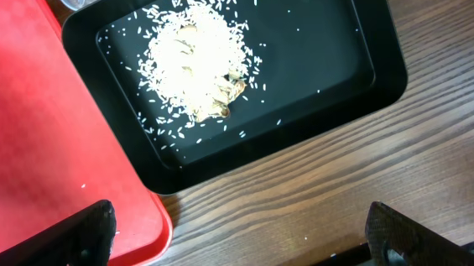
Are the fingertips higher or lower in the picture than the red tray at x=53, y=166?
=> lower
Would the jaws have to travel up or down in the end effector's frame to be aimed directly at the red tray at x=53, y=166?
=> down
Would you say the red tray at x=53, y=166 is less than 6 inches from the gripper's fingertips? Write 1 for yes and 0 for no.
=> 0
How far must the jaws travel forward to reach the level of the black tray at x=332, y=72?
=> 7.8 inches
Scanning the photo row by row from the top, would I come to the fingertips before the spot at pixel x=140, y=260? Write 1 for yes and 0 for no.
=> 1
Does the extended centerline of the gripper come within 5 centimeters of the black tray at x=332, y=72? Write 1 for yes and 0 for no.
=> 0
